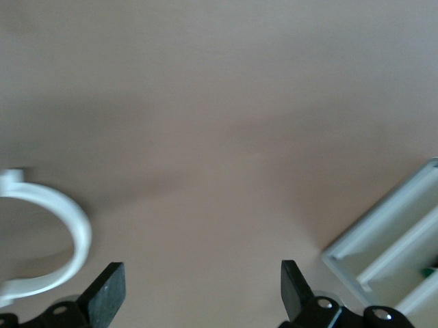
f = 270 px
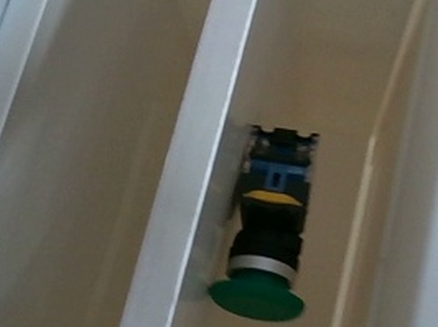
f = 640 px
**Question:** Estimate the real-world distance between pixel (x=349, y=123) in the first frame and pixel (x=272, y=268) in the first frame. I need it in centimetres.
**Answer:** 28.8

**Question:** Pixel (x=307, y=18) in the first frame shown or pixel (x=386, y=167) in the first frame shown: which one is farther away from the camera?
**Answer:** pixel (x=386, y=167) in the first frame shown

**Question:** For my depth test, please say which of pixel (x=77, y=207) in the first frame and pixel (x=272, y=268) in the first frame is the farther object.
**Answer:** pixel (x=272, y=268) in the first frame

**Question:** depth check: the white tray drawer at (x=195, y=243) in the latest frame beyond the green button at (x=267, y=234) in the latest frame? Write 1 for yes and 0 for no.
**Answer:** 0

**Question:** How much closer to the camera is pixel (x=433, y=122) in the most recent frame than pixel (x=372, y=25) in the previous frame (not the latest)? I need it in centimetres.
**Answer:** 17.5

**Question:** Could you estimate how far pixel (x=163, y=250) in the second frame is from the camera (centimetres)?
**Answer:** 15.8

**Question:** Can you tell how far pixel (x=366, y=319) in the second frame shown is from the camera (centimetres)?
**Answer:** 25.0

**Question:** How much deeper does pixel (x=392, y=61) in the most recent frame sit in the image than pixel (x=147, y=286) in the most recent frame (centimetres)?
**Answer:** 21.9

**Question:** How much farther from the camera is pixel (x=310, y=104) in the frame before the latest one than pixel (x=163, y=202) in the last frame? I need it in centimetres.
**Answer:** 22.2

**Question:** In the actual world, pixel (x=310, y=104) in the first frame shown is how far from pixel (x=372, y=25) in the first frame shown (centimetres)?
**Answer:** 13.3

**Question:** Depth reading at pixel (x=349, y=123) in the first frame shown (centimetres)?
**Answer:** 41.1

